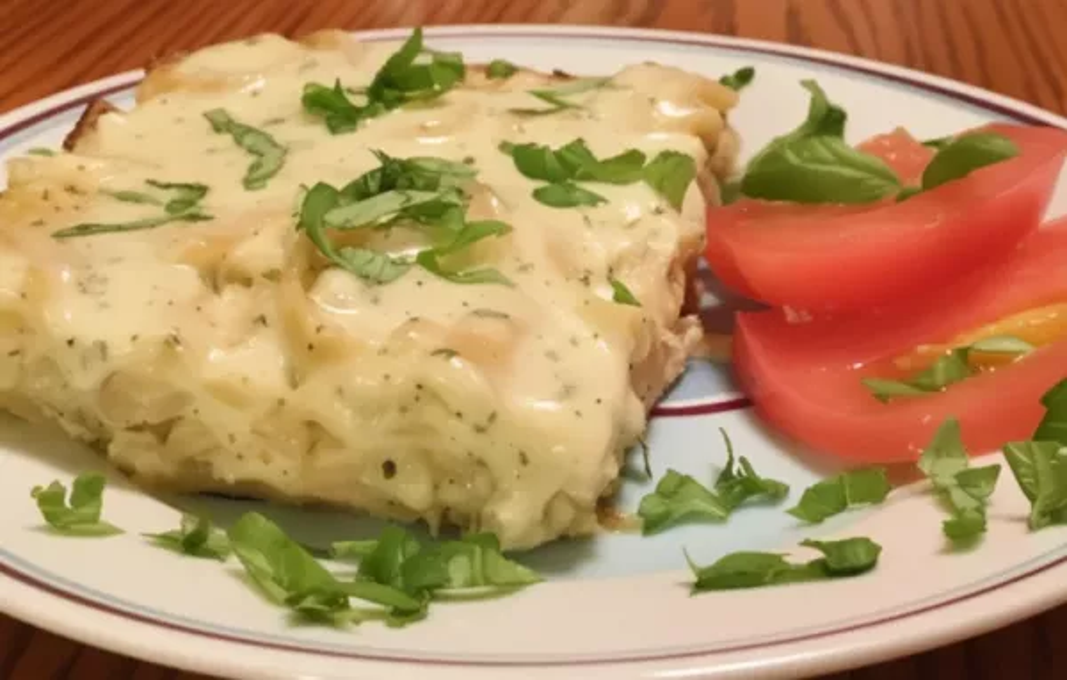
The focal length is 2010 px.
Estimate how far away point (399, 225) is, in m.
0.406
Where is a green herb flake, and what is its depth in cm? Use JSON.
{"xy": [786, 570], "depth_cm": 35.6}
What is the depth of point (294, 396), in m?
0.381
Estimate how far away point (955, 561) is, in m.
0.350
